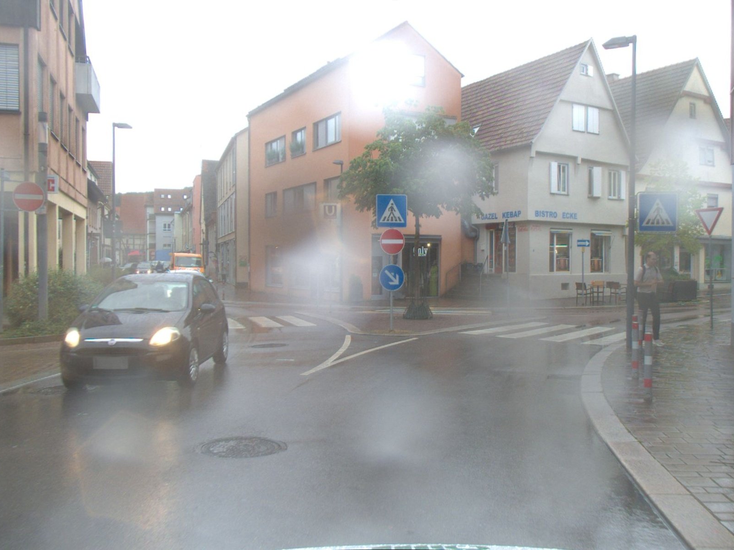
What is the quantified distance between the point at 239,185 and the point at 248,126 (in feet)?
18.0

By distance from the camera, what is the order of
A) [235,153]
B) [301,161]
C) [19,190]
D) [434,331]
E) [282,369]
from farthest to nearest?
1. [235,153]
2. [301,161]
3. [434,331]
4. [19,190]
5. [282,369]

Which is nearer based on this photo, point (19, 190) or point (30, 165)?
point (19, 190)

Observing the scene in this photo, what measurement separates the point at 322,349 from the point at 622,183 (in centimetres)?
2680

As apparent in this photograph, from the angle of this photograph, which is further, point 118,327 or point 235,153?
point 235,153

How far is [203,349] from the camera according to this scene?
10390 millimetres

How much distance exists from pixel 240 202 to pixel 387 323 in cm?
3248

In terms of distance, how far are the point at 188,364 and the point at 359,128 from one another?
24589 millimetres

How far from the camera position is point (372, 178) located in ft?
70.1

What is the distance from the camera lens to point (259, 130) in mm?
44474

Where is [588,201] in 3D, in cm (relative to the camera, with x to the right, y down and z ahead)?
(1062, -336, 3512)

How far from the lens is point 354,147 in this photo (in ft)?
109

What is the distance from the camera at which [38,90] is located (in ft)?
59.6

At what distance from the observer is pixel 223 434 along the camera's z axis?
6.96 meters

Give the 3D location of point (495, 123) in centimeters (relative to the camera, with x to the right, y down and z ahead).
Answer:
(645, -724, 3701)

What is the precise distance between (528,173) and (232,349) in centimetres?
2266

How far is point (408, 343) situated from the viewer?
15.2 meters

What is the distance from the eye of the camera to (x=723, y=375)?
10718 mm

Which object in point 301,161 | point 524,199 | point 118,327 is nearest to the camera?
point 118,327

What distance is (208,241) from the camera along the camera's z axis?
253 ft

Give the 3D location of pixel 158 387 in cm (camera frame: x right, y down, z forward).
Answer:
(-266, 136, 956)

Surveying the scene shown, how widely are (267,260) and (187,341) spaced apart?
111 feet

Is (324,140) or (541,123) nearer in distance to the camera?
(541,123)
